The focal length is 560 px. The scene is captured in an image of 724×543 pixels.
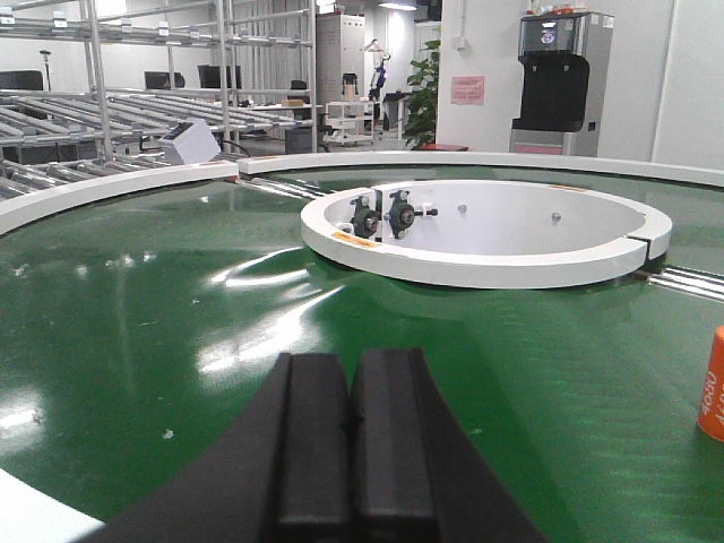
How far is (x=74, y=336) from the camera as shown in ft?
1.84

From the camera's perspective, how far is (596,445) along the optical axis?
1.331 ft

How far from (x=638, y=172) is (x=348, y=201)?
897mm

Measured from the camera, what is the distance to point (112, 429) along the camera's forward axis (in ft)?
1.36

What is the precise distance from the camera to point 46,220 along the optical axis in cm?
100.5

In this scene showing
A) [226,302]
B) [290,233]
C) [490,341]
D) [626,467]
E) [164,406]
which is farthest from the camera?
[290,233]

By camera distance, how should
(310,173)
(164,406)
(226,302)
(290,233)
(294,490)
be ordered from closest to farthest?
(294,490) < (164,406) < (226,302) < (290,233) < (310,173)

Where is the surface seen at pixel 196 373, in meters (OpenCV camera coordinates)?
(-0.137, 0.112, 0.494)

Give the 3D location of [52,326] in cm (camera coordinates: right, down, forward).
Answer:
(-31.0, 8.3, 58.3)

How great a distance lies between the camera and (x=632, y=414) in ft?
1.45

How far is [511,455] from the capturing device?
394mm

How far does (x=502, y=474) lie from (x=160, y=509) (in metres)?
0.35

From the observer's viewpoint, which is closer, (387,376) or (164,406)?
(387,376)

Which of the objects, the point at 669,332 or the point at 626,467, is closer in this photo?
the point at 626,467

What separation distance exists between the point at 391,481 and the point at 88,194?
3.928 feet

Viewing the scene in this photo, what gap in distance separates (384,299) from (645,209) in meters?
0.56

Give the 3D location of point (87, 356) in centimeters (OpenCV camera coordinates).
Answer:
(-24.4, 10.2, 52.1)

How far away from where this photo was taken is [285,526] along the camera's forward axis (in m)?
0.08

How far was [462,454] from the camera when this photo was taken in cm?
9.0

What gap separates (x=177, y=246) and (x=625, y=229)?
29.30 inches

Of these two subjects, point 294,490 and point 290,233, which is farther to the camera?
point 290,233

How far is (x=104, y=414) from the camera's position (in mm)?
432

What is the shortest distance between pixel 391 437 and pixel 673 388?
48.1cm
